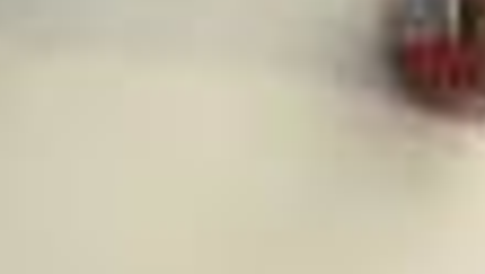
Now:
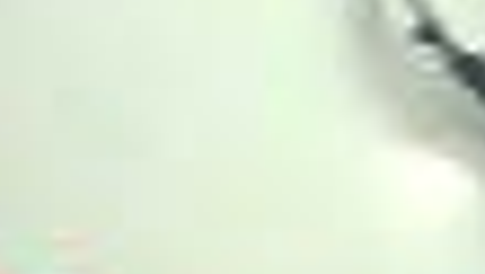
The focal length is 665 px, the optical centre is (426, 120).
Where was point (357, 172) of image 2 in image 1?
out of view
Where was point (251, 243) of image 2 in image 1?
out of view
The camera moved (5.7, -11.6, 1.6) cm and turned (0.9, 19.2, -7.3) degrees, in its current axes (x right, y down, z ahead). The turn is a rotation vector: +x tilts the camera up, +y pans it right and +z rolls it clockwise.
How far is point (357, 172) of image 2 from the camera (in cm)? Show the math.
Match in image 1: out of view, so can't triangulate
Depth ≈ 29.8 cm
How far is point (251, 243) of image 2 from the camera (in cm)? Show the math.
Match in image 1: out of view, so can't triangulate
Depth ≈ 26.4 cm
